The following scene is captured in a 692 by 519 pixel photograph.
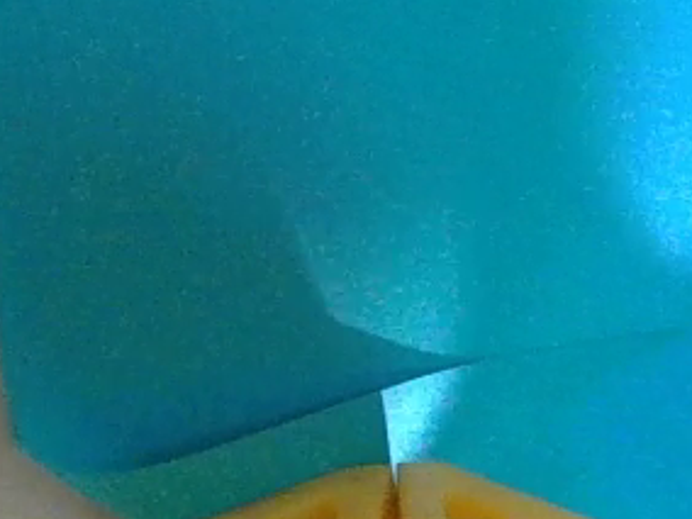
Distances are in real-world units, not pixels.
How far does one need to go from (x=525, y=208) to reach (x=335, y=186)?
23 millimetres

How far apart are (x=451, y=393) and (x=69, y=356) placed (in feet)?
0.126

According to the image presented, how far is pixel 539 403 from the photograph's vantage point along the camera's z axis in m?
0.103

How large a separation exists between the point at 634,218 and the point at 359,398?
39 millimetres

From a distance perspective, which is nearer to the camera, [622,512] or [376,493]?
[376,493]

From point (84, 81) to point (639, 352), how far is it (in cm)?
7.1

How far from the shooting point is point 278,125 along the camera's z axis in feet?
0.263

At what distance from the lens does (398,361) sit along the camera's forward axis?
9.3 centimetres

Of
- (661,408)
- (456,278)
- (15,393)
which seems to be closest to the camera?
(15,393)

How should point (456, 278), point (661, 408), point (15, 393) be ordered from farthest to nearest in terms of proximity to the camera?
point (661, 408) → point (456, 278) → point (15, 393)

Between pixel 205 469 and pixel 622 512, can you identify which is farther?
pixel 622 512

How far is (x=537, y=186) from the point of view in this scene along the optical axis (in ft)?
0.319

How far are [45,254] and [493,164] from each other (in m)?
0.043

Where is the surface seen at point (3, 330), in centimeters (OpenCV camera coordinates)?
(-2.5, 0.5, 7.2)

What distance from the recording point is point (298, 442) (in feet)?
0.289

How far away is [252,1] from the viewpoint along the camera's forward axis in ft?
0.250

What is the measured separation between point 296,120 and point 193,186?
0.010 meters

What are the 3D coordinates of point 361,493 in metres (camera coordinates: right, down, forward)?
(0.001, 0.020, 0.084)

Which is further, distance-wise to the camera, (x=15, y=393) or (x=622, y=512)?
(x=622, y=512)

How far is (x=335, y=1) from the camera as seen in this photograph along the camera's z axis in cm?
8.0

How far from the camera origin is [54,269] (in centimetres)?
7.3

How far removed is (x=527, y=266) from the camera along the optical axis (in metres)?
0.099

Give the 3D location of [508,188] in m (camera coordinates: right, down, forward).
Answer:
(0.016, -0.007, 0.095)
